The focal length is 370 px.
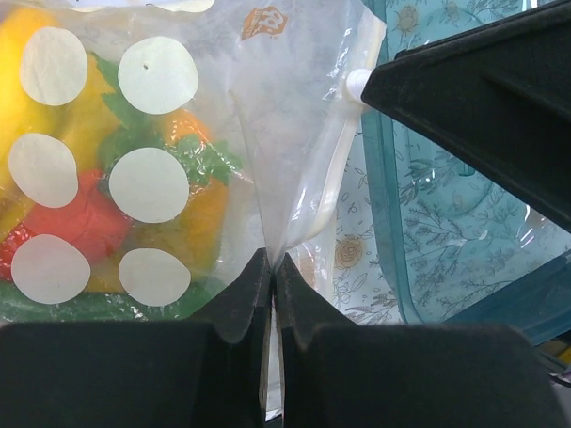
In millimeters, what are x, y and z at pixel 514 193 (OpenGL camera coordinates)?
(66, 6, -108)

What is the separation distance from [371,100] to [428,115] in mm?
19

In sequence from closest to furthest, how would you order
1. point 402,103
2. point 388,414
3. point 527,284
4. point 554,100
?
point 388,414 < point 554,100 < point 402,103 < point 527,284

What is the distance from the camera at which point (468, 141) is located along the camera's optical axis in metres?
0.11

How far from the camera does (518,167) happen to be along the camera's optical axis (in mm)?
109

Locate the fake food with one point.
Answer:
(78,221)

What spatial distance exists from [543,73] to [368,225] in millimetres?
228

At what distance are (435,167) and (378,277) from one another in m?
0.11

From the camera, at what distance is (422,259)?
0.34 m

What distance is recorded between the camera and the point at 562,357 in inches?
17.02

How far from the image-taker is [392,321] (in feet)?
1.14

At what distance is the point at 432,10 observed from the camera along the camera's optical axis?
30.6 cm

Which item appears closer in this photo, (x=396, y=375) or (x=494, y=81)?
(x=396, y=375)

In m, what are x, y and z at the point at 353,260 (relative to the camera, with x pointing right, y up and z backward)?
(0.059, -0.040, -0.323)

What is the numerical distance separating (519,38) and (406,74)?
0.098ft

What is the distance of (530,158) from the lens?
10.7 cm

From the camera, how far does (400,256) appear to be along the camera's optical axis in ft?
0.79

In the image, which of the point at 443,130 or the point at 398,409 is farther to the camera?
the point at 443,130
